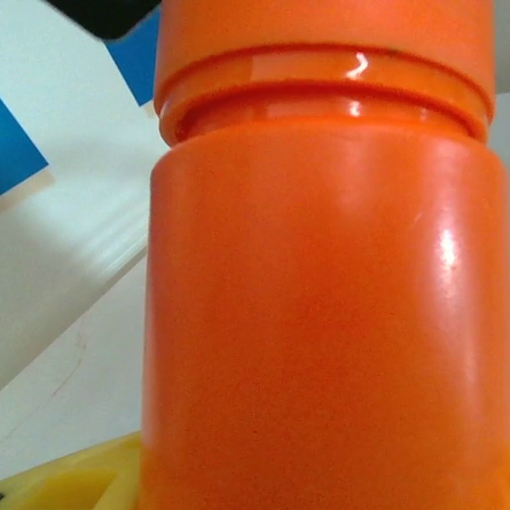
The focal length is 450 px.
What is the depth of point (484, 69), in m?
0.061
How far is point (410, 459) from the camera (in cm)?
5.0
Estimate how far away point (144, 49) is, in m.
0.500
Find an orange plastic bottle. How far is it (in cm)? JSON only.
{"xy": [328, 401], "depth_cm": 4.9}
